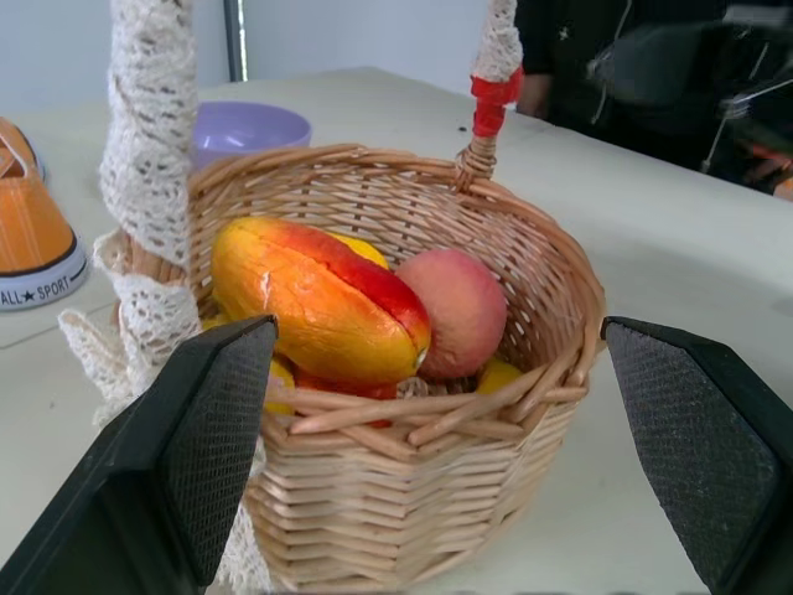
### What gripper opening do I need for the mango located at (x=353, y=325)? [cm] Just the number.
4.7

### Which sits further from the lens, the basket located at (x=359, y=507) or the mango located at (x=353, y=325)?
mango

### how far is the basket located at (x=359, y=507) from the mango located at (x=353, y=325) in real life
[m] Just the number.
0.063

